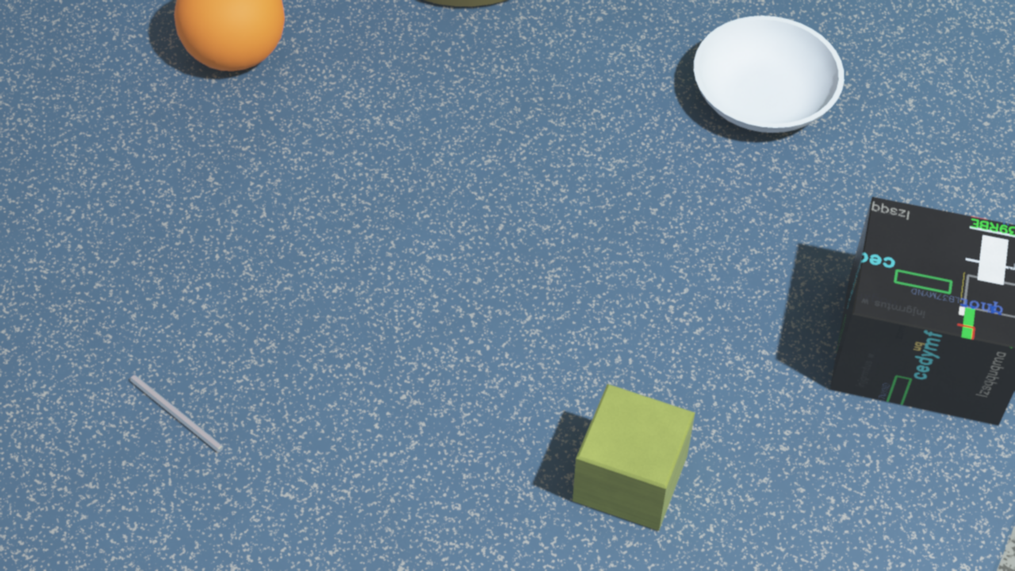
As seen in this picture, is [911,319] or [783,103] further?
[783,103]

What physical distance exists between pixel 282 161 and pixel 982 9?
1.463ft

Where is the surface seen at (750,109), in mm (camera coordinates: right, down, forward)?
(144, -105, 1040)

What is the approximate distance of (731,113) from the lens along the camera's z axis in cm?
101.3

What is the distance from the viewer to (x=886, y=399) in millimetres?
925

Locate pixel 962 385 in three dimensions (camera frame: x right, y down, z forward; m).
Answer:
(0.233, 0.051, 0.898)

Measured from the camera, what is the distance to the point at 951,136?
103.5cm

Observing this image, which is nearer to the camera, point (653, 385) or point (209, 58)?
point (653, 385)

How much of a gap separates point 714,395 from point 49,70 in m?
0.45

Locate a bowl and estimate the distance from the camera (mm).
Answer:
[768, 74], 1057 mm

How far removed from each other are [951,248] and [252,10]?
0.42m

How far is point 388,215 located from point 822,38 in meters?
0.28

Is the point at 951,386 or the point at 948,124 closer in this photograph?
the point at 951,386

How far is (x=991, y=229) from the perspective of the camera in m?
0.90

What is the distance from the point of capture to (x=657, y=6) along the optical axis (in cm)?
109.4

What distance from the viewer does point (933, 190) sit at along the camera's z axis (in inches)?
39.79

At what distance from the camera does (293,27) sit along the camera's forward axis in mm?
1082

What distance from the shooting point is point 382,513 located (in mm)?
888
